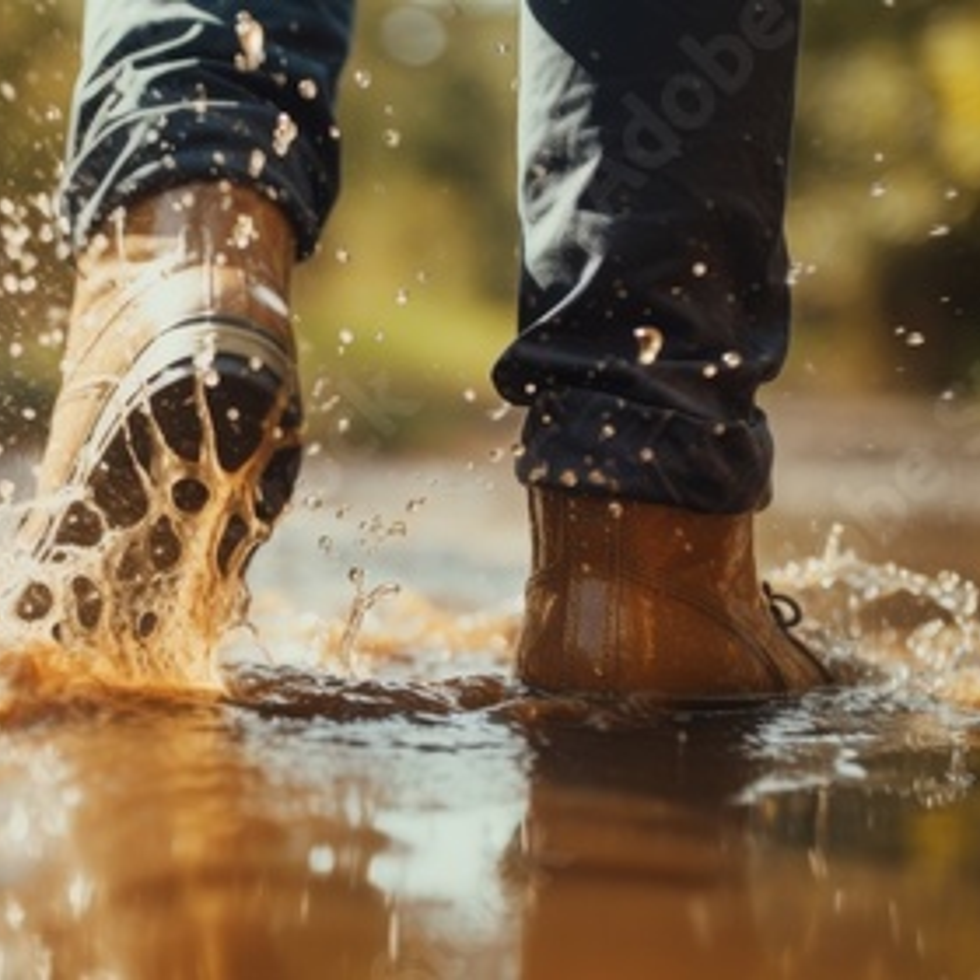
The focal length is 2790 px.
### What distance separates the boot sole at (x=176, y=477) from the camera? Tell me briefly.
The boot sole at (x=176, y=477) is at a depth of 1.29 metres.

### check: width of the boot sole at (x=176, y=477) < 0.04 metres?
No.

